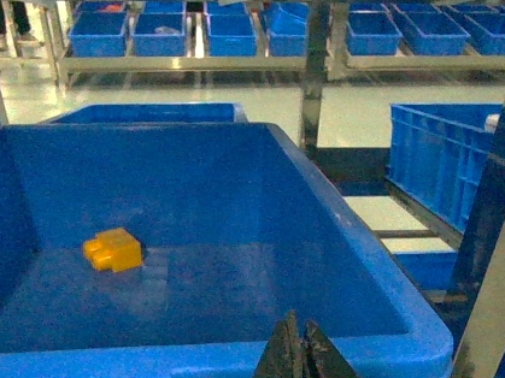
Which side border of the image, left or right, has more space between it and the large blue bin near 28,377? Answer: right
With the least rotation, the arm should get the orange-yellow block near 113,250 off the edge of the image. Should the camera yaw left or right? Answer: right
